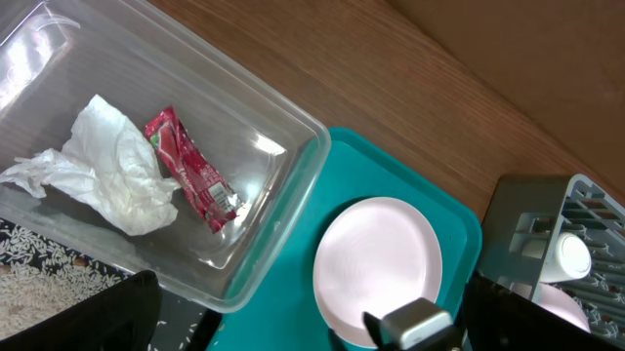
<question>To blur out the red wrapper at <211, 196> for privacy, which half of the image can stay sharp, right or left?</question>
<answer>right</answer>
<question>Should the operator aim the camera further right or left to push the white napkin at <103, 170> out of the frame sooner?</question>
<answer>right</answer>
<question>Suppose the planner flips the frame vertically. Which side, left or right, holds the red wrapper at <211, 196>?</question>
<answer>left</answer>
<question>Suppose someone pokes the white napkin at <103, 170> so it slides left in the picture; does it go toward the centre or away from the centre of the frame?</question>
<answer>away from the centre</answer>
